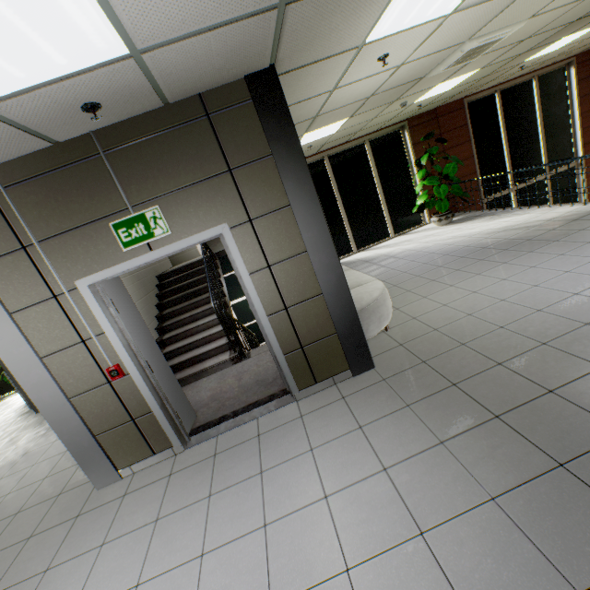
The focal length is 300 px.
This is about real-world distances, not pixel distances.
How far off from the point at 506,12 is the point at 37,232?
5753 millimetres

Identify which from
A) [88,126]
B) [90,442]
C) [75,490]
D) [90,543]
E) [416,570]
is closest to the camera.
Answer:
[416,570]

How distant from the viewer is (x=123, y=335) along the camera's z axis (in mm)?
3111

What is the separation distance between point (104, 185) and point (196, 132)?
38.2 inches

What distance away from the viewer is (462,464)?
6.93 ft

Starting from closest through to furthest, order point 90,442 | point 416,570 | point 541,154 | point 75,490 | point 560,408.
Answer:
1. point 416,570
2. point 560,408
3. point 90,442
4. point 75,490
5. point 541,154

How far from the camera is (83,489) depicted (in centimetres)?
340

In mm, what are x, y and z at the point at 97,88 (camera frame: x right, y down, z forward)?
(-1373, -1431, 2049)

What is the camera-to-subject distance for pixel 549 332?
3.03 meters

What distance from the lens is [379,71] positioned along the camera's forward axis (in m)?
3.90

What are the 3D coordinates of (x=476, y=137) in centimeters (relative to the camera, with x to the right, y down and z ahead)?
(594, -516, 968)

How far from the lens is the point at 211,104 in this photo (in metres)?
2.69

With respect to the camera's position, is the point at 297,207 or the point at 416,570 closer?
the point at 416,570

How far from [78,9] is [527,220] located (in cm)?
801

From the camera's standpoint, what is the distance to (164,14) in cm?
164

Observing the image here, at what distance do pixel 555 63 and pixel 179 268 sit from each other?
13164 mm

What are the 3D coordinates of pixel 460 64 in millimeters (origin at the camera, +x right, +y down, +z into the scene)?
(2735, -3816, 4875)

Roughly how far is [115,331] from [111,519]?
1.79m

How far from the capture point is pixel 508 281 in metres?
4.31

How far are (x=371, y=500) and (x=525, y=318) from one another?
2.73m

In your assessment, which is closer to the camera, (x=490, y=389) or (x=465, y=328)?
(x=490, y=389)

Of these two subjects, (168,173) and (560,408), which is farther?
(168,173)

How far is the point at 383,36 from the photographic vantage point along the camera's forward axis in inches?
116
